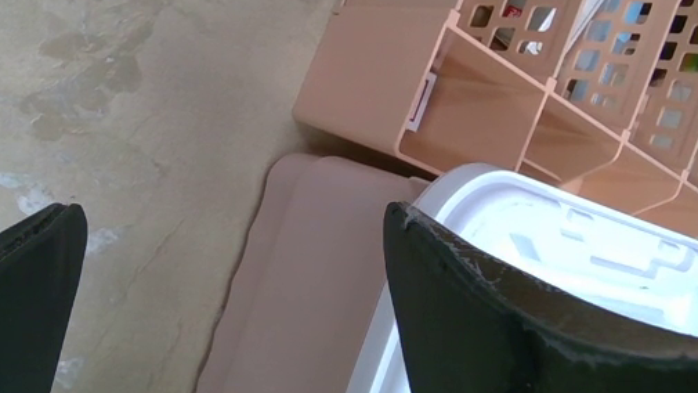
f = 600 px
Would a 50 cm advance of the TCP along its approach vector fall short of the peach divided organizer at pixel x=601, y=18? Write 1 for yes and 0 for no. 0
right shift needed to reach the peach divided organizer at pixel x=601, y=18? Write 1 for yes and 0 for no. 1
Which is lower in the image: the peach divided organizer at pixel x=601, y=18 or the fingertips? the fingertips
